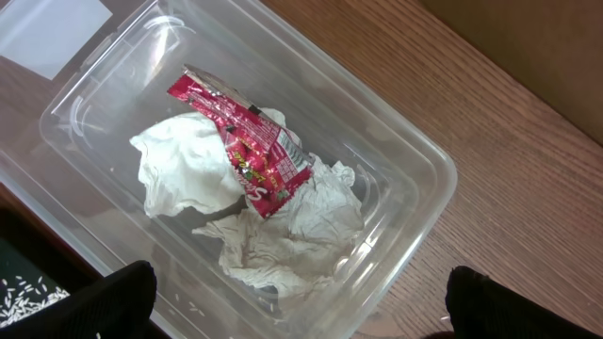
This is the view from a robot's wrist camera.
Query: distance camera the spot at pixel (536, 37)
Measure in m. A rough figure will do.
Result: Looks like 0.25m.
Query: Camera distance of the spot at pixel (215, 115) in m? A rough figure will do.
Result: Depth: 0.25m.
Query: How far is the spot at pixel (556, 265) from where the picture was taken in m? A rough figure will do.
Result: Somewhere near 0.28m.
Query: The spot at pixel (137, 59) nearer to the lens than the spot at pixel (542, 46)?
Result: No.
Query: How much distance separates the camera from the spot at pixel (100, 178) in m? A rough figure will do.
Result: Roughly 0.29m from the viewpoint.
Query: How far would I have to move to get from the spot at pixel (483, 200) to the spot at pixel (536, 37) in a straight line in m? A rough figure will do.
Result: I get 0.14m.
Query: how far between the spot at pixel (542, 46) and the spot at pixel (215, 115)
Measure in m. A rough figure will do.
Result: Around 0.28m.
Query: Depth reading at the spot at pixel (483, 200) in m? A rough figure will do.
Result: I'd estimate 0.29m.
